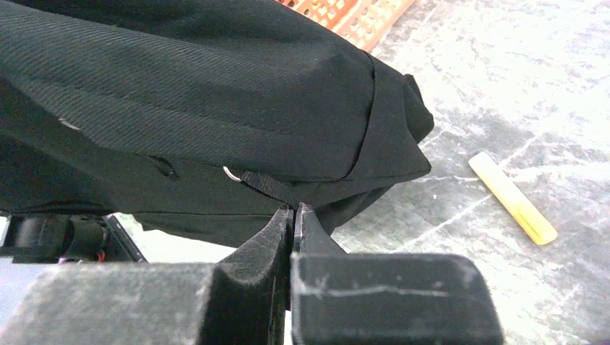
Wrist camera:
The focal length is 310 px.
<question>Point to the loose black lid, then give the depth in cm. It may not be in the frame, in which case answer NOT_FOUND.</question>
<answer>NOT_FOUND</answer>
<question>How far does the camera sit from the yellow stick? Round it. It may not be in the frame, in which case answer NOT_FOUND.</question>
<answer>35 centimetres</answer>
